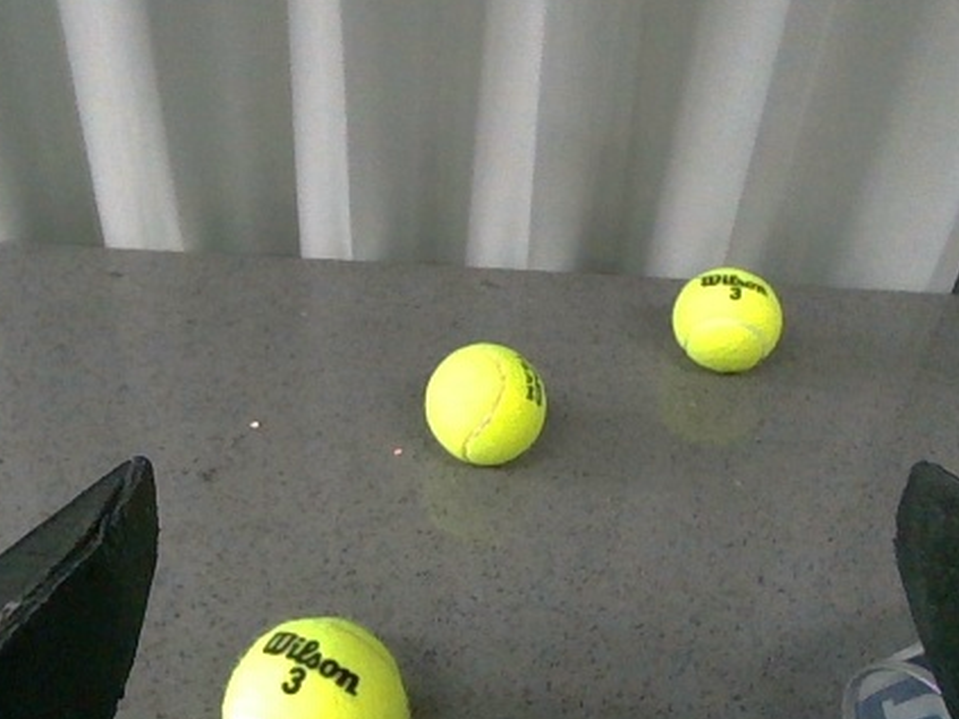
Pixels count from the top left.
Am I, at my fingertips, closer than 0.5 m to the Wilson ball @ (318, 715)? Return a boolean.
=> True
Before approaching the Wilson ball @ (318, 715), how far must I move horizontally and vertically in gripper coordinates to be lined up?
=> Left: 0.049 m, down: 0.209 m
